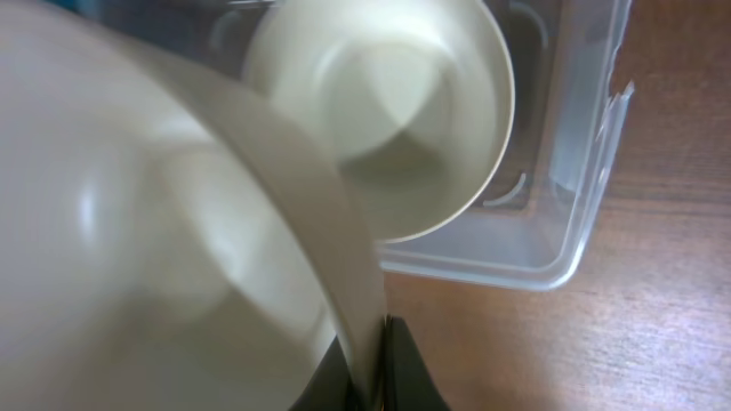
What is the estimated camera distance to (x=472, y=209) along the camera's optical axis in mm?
303

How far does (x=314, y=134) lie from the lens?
286 mm

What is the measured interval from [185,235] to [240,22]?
0.22m

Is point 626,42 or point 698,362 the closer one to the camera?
point 626,42

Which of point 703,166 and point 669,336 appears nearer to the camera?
point 703,166

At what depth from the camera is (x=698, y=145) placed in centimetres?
24.7

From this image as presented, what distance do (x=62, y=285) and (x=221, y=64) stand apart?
235 mm

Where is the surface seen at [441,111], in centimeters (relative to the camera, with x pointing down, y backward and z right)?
(-6.5, -25.8, 5.5)

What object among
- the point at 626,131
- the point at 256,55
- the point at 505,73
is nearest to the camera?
the point at 505,73

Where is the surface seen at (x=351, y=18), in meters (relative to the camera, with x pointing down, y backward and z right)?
(-0.123, -0.246, -0.007)

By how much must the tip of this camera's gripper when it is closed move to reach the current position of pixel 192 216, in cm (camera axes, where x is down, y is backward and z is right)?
(-2.9, -8.2, -8.1)

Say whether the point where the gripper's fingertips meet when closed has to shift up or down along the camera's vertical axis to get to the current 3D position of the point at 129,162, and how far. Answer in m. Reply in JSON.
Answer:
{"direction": "up", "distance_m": 0.053}

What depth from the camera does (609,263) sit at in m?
0.28

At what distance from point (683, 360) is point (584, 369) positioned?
0.07 metres

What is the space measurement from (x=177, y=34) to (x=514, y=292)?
1.244 feet

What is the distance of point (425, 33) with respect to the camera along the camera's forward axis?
0.24 meters

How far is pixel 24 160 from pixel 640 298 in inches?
15.22

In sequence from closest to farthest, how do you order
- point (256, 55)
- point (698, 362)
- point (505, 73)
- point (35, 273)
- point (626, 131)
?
point (35, 273)
point (505, 73)
point (256, 55)
point (626, 131)
point (698, 362)

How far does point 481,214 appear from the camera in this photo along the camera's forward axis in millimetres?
302

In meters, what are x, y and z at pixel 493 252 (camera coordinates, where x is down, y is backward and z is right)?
(0.041, -0.307, 0.109)

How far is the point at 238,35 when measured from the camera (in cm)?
32.0

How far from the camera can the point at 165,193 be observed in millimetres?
174

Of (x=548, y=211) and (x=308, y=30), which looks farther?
(x=548, y=211)

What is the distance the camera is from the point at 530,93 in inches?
10.52

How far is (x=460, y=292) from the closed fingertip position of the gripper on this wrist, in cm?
25.1

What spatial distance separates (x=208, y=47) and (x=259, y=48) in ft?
0.43

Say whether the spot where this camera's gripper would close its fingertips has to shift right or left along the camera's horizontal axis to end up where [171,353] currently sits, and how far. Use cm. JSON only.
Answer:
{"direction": "left", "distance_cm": 8.6}
